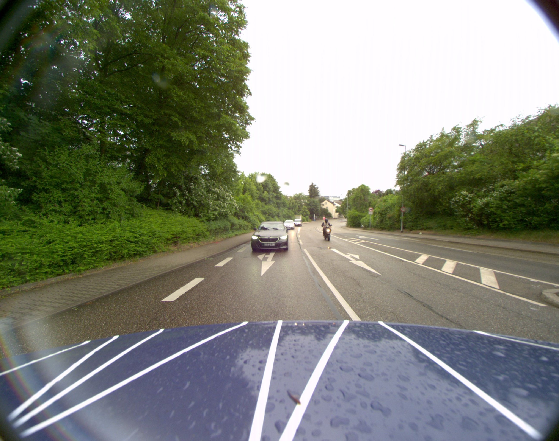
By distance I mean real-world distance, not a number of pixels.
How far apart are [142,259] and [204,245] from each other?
427 centimetres

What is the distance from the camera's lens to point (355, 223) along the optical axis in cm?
4576

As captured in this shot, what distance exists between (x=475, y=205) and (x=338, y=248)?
35.6 ft

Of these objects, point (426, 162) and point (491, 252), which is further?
point (426, 162)

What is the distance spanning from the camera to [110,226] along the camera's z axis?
659cm

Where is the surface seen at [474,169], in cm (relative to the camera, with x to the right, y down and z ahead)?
(1394, -380, 1413)

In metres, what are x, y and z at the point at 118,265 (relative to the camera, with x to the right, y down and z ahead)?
(-5.32, 1.41, 6.46)

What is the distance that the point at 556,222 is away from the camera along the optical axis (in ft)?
35.6

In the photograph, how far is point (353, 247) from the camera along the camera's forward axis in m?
11.7

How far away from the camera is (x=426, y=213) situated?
20393mm

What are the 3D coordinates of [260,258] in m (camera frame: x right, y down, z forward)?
(-0.89, 1.58, 8.77)

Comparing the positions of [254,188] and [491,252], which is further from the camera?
[254,188]

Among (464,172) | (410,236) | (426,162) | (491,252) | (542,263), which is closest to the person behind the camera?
(542,263)

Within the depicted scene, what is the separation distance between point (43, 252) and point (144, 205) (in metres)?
7.90

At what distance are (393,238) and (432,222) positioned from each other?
5.45 m

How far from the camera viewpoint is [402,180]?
66.7 feet

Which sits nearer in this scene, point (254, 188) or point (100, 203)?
point (100, 203)

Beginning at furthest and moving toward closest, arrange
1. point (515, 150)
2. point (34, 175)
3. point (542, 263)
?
point (515, 150), point (542, 263), point (34, 175)

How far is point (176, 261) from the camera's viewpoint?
7641mm

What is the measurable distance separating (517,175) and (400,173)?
1081cm

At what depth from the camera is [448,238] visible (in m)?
16.2

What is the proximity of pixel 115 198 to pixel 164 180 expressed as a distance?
4182 millimetres

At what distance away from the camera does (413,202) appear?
2078cm
